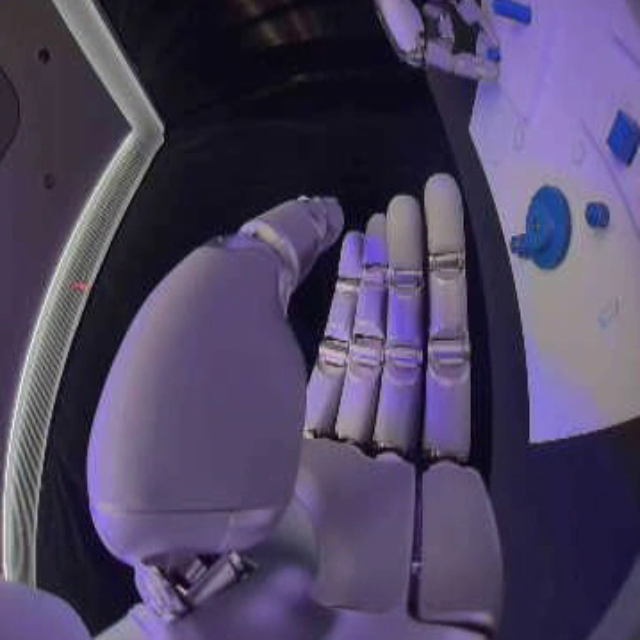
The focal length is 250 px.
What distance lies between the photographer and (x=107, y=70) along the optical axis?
887mm

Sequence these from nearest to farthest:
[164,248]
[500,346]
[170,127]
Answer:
[500,346]
[164,248]
[170,127]

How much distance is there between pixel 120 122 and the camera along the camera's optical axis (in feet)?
3.401

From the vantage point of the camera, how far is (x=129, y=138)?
1.094 meters

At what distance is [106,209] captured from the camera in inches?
38.88

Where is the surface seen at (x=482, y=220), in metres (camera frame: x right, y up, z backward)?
(0.289, 0.132, -0.361)

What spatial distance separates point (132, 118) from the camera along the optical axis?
110.2 cm

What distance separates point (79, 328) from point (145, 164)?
96.1 cm

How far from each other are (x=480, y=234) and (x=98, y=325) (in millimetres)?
1409

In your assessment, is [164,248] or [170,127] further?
[170,127]

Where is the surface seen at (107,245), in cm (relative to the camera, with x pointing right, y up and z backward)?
(-121.3, 33.2, -101.1)

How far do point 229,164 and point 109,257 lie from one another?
2.645 ft

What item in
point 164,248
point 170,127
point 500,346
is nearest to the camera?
point 500,346

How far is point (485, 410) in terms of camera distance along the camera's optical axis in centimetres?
31.2

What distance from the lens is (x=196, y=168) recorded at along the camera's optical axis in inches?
39.32

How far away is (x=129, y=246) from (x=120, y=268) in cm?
10.3

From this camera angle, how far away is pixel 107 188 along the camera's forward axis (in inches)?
39.09

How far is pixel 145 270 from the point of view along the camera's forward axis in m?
0.855

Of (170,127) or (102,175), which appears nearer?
(102,175)

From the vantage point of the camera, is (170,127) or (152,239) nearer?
(152,239)

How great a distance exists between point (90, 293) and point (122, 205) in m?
0.482

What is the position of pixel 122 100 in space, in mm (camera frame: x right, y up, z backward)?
(-1351, 1230, -1021)

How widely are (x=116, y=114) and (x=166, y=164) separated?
0.598 meters
